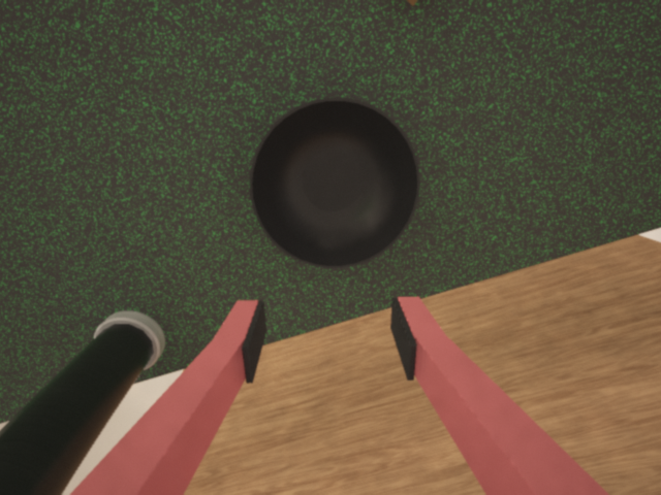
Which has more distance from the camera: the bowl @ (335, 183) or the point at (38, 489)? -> the bowl @ (335, 183)
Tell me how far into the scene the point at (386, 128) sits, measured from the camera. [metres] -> 0.356 metres
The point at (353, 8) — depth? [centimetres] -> 35.8 centimetres
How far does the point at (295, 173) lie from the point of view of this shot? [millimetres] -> 406 millimetres
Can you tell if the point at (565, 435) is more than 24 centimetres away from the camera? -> yes
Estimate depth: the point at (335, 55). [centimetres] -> 37.2 centimetres
